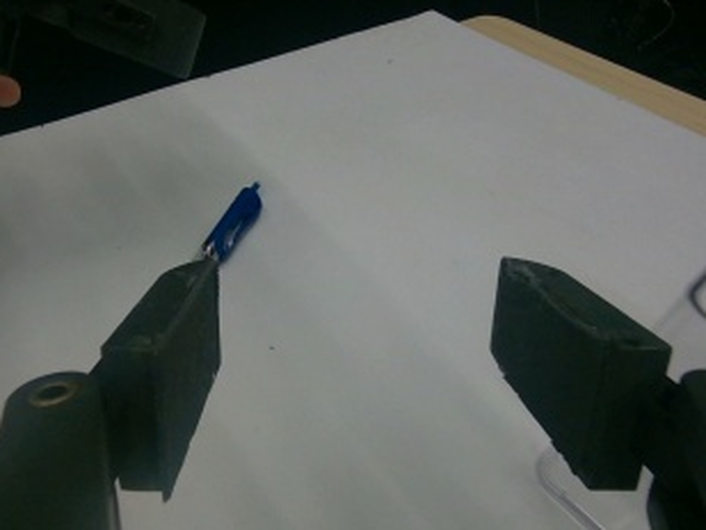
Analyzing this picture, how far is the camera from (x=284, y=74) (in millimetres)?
389

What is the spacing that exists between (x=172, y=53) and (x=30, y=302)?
0.138 meters

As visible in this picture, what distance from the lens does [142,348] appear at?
64mm

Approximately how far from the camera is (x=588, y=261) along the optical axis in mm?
269

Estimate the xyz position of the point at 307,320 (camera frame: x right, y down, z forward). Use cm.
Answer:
(-2.2, 2.6, 22.9)

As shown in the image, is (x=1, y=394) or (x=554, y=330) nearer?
(x=554, y=330)

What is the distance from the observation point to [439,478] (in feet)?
0.610

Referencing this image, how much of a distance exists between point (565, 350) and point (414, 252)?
7.30 inches

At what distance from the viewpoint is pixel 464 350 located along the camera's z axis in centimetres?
22.5

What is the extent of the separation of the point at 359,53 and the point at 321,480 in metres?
0.353

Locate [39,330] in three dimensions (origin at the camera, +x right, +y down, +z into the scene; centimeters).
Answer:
(-14.2, 3.0, 21.3)

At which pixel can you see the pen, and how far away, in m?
[234,225], 0.259 m

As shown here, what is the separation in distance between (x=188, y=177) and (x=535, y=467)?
0.775 feet

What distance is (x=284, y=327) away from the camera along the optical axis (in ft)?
0.741

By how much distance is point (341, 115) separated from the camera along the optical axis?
0.353 meters

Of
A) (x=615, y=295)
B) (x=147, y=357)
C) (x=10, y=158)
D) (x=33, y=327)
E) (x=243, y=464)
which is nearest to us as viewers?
(x=147, y=357)

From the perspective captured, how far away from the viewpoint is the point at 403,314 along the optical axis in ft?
0.776

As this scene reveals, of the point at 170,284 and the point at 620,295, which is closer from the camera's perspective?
the point at 170,284
